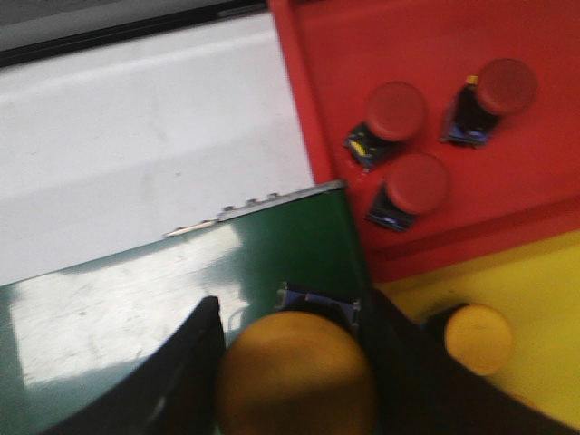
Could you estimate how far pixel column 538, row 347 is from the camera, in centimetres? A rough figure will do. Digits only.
32

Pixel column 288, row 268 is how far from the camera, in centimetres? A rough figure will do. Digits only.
26

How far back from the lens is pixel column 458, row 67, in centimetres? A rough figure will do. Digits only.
36

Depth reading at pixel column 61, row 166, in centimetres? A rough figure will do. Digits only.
34

